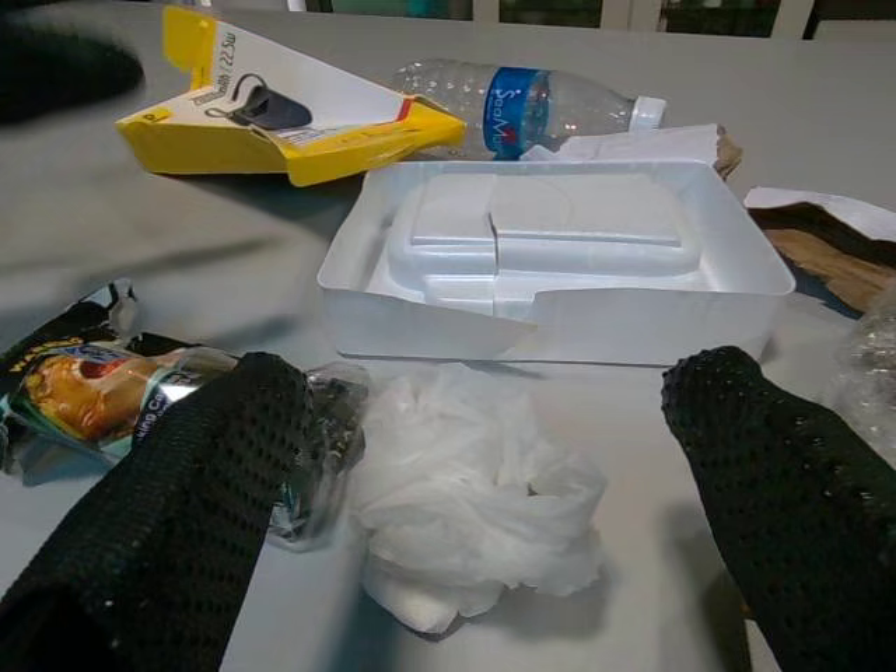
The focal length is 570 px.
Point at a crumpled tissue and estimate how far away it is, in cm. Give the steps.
Pixel: (471, 490)
Endpoints: (355, 513), (601, 478)
Size in the image = sqrt((601 - 355)**2 + (513 - 478)**2) = 248 px
True size ~ 5.2 cm
Distance from the camera = focal length * true size / size in the image = 570 * 5.2 / 248 = 12.0 cm
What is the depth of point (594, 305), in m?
0.166
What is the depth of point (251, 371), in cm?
8.8
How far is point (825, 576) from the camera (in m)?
0.063
